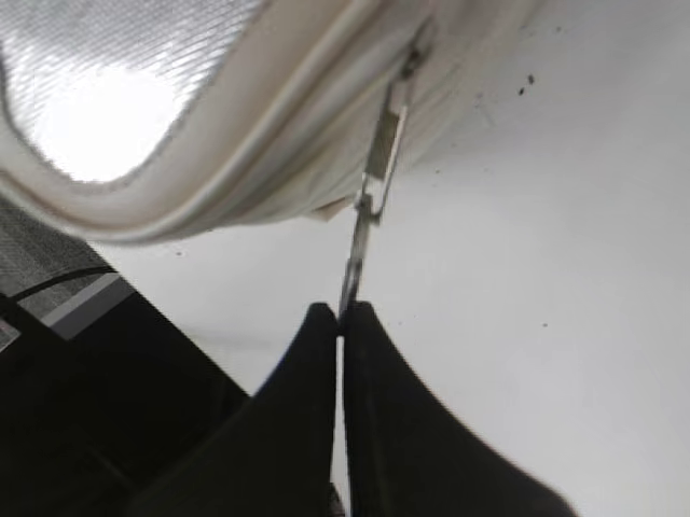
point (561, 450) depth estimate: 21.6 cm
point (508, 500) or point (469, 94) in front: point (508, 500)
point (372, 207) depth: 21.9 cm
